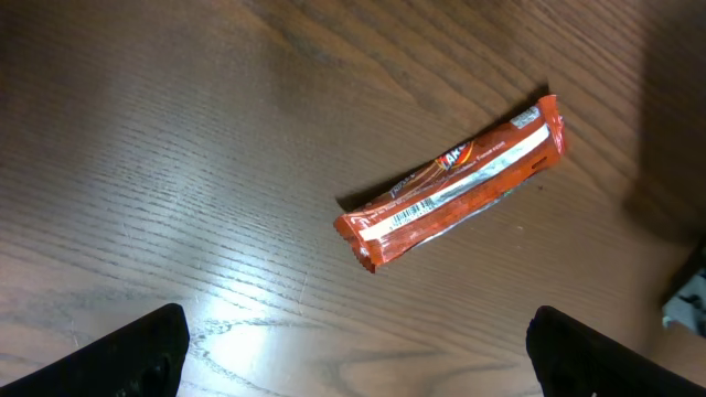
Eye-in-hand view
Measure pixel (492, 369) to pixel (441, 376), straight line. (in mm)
53 millimeters

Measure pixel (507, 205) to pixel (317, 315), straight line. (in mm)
174 millimeters

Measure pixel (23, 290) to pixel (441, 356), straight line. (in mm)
315 millimeters

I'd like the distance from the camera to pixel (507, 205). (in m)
0.284 meters

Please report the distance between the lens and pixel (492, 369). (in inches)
13.4 inches

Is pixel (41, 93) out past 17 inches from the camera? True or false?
false

